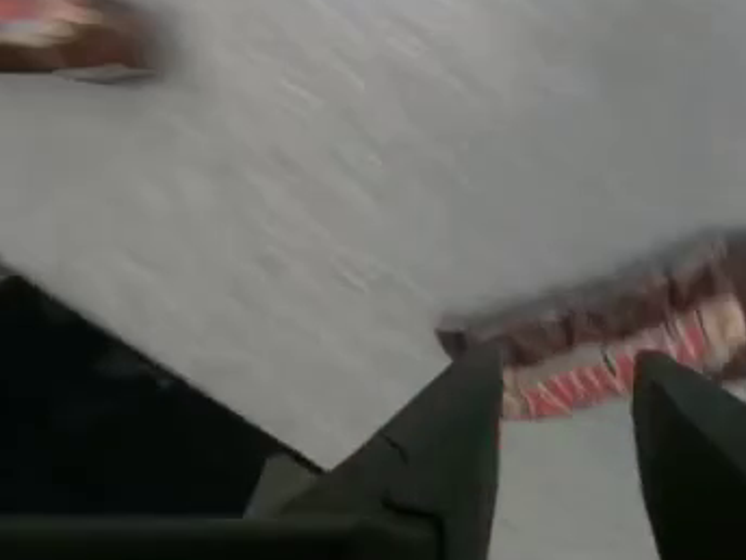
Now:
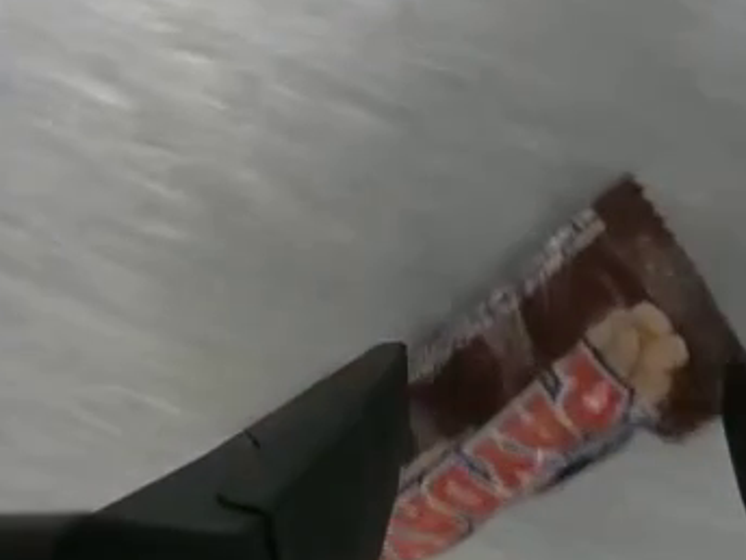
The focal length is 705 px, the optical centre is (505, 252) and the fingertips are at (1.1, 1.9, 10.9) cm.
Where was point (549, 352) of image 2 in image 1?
[679, 311]
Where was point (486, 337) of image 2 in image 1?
[643, 297]
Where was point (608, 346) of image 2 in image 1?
[706, 319]
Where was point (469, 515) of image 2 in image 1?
[590, 394]
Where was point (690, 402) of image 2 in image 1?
out of view
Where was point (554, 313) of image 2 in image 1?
[684, 294]
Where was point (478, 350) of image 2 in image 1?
[639, 299]
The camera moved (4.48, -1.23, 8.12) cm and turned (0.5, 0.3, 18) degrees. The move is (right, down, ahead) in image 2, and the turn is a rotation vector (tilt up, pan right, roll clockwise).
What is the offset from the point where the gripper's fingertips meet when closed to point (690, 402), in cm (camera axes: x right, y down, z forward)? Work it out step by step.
Match in image 1: out of view, so can't triangulate
Depth: about 11.0 cm
Right of the camera = (x - centre x) * depth / focal length = (690 - 505) * 11.0 / 705 = 2.9 cm
Down from the camera = (y - centre y) * depth / focal length = (402 - 252) * 11.0 / 705 = 2.3 cm
From the fingertips = (right, down, depth) - fingertips = (2.9, 2.3, 11.0) - (1.1, 1.9, 10.9) = (1.8, 0.4, 0.1) cm
Is that point where the fingertips would close? yes
